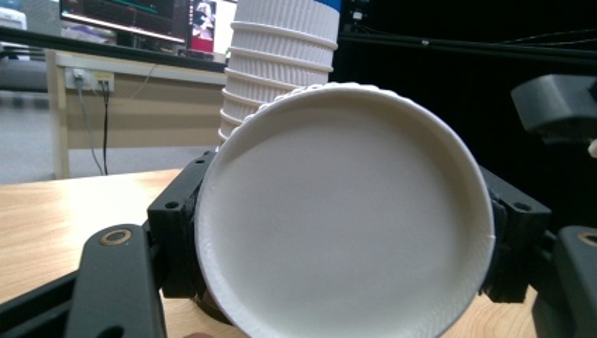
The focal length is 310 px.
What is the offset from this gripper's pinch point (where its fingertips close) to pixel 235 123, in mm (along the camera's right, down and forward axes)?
(-54, -40, 103)

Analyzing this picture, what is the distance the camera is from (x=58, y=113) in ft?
4.083

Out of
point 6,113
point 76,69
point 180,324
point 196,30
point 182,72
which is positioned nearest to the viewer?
point 180,324

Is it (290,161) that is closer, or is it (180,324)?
(290,161)

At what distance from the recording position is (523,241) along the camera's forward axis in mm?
75

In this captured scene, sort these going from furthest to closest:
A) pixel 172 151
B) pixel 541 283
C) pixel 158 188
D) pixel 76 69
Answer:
pixel 172 151 → pixel 76 69 → pixel 158 188 → pixel 541 283

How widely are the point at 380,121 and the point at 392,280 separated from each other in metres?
0.042

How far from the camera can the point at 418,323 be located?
77 millimetres

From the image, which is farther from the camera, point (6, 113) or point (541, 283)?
point (6, 113)

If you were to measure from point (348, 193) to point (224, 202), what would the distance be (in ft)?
0.107

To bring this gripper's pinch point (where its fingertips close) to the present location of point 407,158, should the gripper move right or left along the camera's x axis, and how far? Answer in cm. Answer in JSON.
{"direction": "right", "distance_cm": 1.9}

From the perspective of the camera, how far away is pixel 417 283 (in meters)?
0.080

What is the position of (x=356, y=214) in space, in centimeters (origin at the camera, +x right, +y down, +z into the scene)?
(1.5, 1.2, 8.1)

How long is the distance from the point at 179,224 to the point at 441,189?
0.068 meters

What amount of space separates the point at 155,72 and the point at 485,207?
5.253 ft

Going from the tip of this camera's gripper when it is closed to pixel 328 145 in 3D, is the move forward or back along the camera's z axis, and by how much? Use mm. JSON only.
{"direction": "back", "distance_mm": 33}

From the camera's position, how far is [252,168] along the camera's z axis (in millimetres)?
81

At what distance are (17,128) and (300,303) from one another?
3050 mm

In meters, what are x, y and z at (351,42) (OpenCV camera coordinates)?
(0.231, -0.555, 1.339)

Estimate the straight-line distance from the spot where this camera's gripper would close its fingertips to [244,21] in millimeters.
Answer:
142

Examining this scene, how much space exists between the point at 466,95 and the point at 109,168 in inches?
60.73

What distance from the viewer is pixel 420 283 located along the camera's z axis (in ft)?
0.262

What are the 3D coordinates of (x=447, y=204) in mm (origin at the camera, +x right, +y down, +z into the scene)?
(39, 9, 80)

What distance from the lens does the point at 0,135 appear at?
6.861 feet

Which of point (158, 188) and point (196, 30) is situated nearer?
point (158, 188)

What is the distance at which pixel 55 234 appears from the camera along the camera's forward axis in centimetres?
30.4

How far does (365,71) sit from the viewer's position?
1301mm
